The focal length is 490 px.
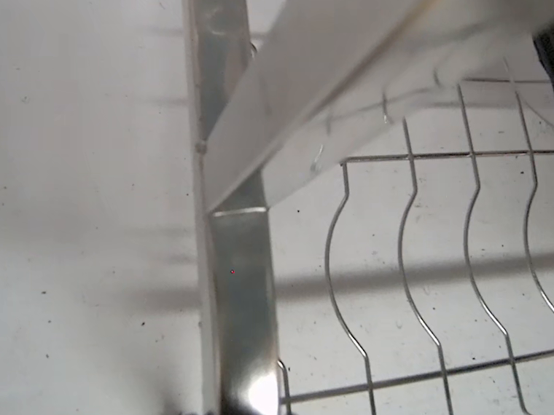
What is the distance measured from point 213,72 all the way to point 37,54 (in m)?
0.171

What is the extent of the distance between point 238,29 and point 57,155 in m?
0.154

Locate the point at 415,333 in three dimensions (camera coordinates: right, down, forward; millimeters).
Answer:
(68, 58, 260)

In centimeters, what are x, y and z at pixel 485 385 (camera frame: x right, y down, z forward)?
(10.5, 8.4, 27.2)

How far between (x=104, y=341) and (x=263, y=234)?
15.1 centimetres

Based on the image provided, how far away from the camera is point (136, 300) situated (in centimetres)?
22.2

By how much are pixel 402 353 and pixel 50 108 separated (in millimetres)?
205

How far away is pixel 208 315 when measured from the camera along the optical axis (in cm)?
8.9

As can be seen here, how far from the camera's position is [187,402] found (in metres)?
0.223

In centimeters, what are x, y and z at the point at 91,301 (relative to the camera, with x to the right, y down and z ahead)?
(-8.3, 3.8, 21.6)

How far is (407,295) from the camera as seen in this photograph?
0.260 meters

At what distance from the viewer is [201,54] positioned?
0.321ft

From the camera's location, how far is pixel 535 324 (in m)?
0.286

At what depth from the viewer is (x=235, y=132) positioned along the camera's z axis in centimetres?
8.2

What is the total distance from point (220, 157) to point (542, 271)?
0.849 feet

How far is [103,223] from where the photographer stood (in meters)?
0.223

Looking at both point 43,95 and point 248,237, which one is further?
point 43,95

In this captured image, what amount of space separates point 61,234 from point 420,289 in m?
0.177

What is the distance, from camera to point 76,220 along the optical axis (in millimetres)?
219
